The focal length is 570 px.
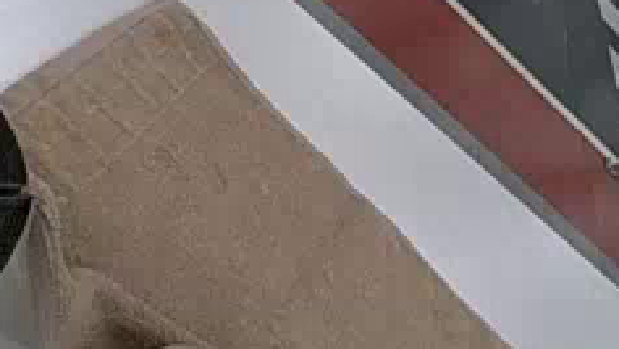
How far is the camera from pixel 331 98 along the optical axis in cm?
52.0

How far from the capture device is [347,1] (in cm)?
239.3

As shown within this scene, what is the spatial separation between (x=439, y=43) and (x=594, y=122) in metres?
1.434

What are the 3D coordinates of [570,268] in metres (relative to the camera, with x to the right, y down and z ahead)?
(0.284, 0.105, 0.676)

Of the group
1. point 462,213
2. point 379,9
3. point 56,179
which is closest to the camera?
point 56,179

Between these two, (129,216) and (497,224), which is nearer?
(129,216)

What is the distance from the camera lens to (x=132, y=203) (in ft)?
1.089

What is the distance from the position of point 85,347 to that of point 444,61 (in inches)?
103.49

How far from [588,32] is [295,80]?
4.620m

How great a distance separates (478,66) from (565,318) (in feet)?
8.169

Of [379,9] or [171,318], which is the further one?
[379,9]

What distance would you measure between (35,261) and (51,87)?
0.371 feet

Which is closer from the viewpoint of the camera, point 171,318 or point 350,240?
point 171,318

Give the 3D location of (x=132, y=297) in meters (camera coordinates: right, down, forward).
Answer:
(-0.098, 0.068, 0.302)

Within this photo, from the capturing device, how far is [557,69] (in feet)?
12.102

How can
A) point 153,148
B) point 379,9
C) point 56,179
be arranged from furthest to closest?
point 379,9
point 153,148
point 56,179

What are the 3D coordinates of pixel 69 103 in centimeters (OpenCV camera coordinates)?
(-14.7, -4.4, 33.3)

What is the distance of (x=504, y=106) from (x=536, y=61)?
74.7 cm

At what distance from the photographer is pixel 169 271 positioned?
32.7cm

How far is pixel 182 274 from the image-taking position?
1.089ft

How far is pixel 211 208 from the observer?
36.9 centimetres

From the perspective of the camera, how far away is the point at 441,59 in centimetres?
272.7

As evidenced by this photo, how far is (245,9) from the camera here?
1.626 ft
